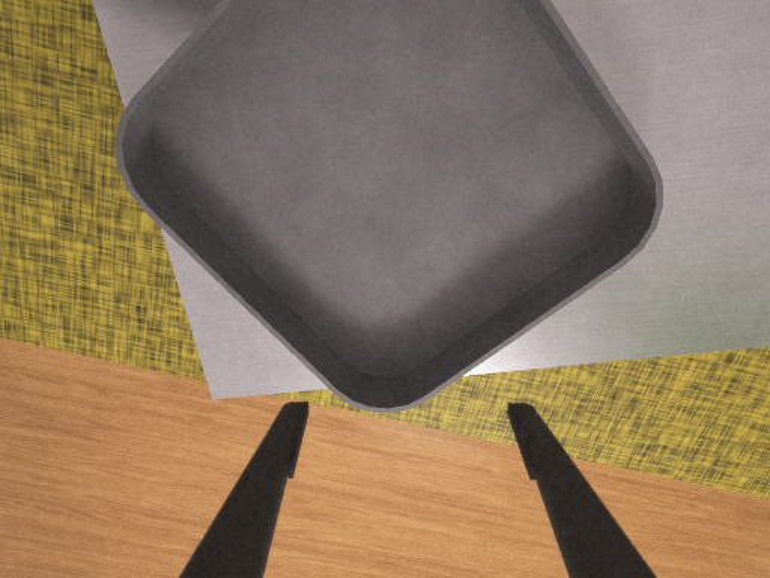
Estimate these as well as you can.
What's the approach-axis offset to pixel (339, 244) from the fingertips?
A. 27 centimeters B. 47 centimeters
A.
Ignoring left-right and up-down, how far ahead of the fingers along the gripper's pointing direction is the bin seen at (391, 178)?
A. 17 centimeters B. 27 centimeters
B.
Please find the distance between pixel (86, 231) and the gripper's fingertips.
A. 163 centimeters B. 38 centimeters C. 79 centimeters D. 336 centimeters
B.
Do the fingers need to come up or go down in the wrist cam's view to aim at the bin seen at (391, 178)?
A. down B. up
B.
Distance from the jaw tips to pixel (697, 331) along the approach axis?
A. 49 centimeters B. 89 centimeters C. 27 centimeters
C.
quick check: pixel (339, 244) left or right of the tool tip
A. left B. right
A.
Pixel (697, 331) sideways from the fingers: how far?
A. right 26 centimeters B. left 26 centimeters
A.
